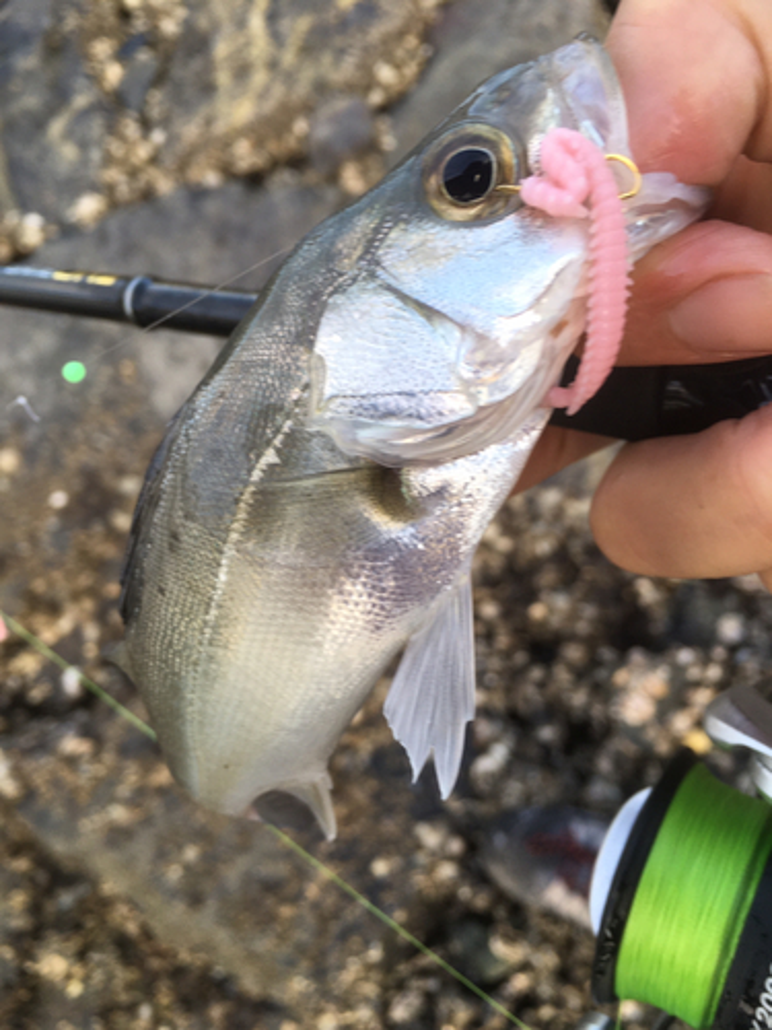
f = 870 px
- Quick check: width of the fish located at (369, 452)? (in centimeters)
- The real width of the fish located at (369, 452) is roughly 5.1 centimeters.
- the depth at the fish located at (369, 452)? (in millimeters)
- Along the camera's viewing axis, the fish located at (369, 452) is 135 millimeters out.
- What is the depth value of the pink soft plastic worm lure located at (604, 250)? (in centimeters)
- From the viewpoint of this photo, the pink soft plastic worm lure located at (604, 250) is 11.5 centimeters away.
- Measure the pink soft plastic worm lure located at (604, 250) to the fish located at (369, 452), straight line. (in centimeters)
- The Euclidean distance from the pink soft plastic worm lure located at (604, 250) to the fish located at (369, 452) measures 4.5 centimeters.
